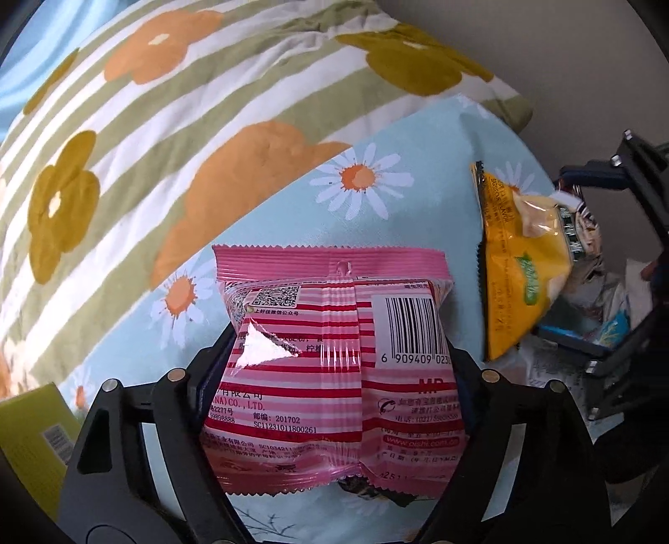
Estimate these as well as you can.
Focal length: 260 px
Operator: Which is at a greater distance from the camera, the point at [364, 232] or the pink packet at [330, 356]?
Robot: Farther: the point at [364, 232]
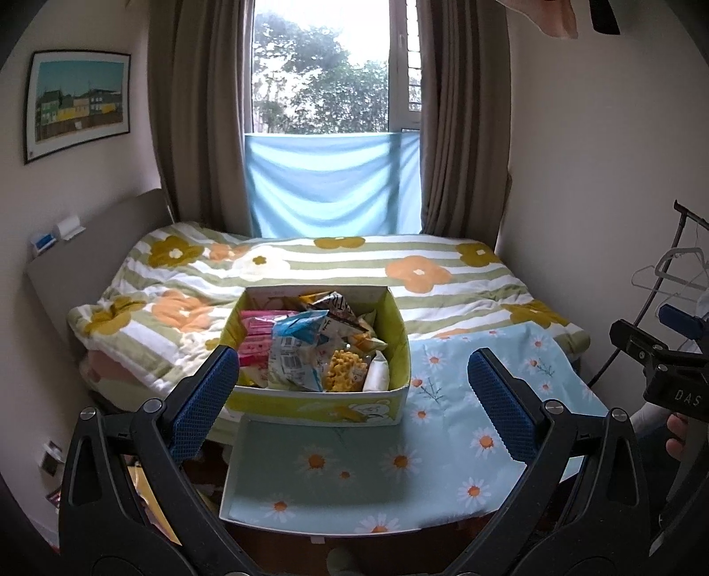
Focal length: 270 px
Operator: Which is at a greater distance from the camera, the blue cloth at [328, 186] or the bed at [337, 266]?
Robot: Farther: the blue cloth
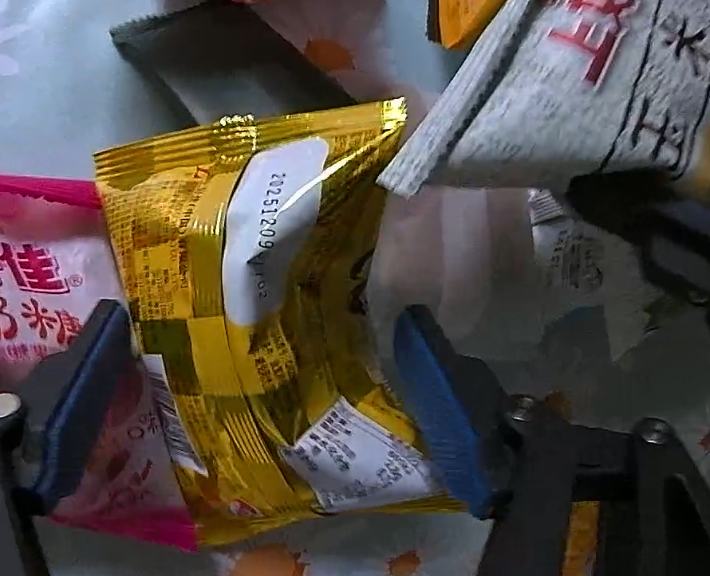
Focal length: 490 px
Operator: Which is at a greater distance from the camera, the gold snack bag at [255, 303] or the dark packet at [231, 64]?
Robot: Farther: the dark packet
